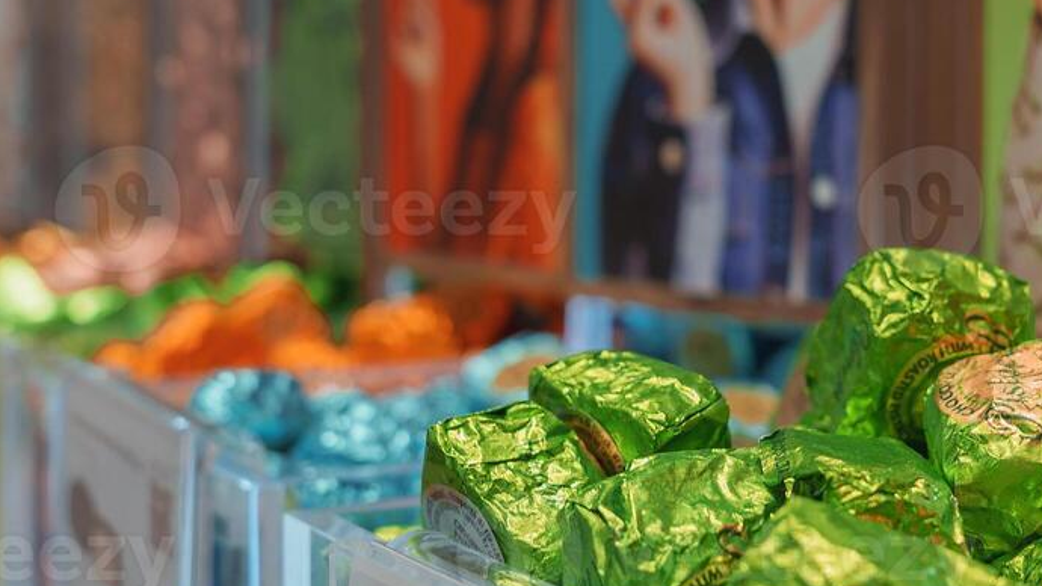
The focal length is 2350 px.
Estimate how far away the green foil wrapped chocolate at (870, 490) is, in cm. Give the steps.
Edges: (747, 450), (960, 517)
Real size ≈ 3.0 cm
Size in the image = √((960 − 747)² + (517 − 450)²) = 223 px
Distance = focal length × real size / size in the image = 2350 × 3.0 / 223 = 31.6 cm
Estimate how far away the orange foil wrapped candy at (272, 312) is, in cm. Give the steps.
Edges: (269, 273), (313, 343)
Real size ≈ 2.2 cm
Size in the image = √((313 − 269)² + (343 − 273)²) = 83 px
Distance = focal length × real size / size in the image = 2350 × 2.2 / 83 = 62.3 cm
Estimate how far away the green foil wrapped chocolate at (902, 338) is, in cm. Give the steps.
Edges: (808, 338), (1034, 338)
Real size ≈ 3.4 cm
Size in the image = 1034 − 808 = 226 px
Distance = focal length × real size / size in the image = 2350 × 3.4 / 226 = 35.4 cm
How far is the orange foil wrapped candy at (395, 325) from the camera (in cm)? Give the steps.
Edges: (342, 341), (456, 328)
Real size ≈ 3.0 cm
Size in the image = √((456 − 342)² + (341 − 328)²) = 115 px
Distance = focal length × real size / size in the image = 2350 × 3.0 / 115 = 61.3 cm
